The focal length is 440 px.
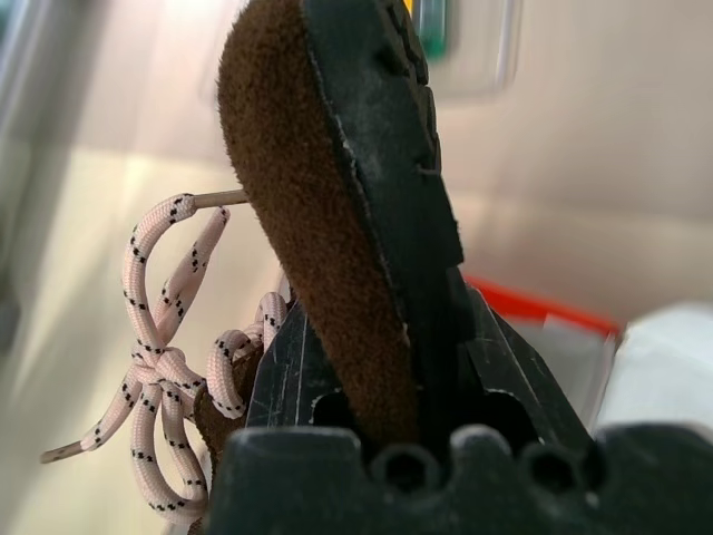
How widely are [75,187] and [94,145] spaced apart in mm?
42

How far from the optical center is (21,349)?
0.354 m

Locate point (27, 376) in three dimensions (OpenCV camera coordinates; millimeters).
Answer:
(-255, 88, 345)

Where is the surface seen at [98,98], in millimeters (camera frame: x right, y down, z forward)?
(-237, -158, 412)

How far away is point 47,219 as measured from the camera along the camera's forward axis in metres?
0.387

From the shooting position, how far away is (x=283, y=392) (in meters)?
0.064

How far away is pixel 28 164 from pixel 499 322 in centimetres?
48.7

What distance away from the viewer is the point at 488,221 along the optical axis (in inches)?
10.17

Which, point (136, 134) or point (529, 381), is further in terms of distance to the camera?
point (136, 134)

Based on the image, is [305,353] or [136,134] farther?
[136,134]

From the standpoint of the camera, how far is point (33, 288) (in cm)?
36.9

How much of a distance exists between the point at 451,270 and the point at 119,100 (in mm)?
434

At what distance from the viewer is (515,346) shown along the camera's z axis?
72 millimetres

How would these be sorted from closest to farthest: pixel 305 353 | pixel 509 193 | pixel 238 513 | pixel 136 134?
1. pixel 238 513
2. pixel 305 353
3. pixel 509 193
4. pixel 136 134

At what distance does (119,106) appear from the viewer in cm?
40.0

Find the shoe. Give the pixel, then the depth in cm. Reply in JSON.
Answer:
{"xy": [313, 224], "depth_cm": 5.8}

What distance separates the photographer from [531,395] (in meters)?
0.063

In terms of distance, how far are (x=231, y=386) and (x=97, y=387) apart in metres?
0.284
